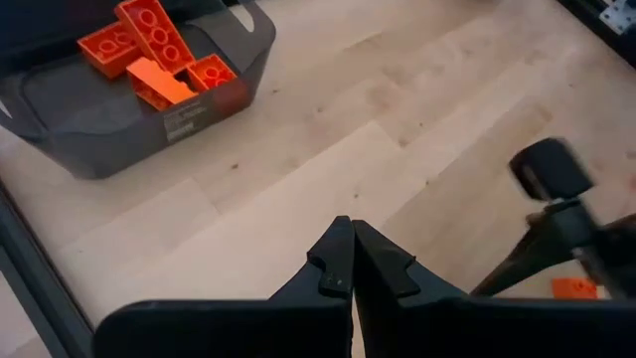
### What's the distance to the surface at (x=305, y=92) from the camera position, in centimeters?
I'd say 35.5 centimeters.

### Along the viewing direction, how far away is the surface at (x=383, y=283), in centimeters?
6.9 centimeters or so.

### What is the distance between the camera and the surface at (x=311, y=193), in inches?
12.1 inches.

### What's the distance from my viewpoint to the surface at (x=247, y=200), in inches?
The depth is 11.3 inches.

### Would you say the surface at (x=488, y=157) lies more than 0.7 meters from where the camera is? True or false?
false

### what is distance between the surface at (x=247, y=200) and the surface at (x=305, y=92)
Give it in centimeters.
Looks like 14.1 centimeters.

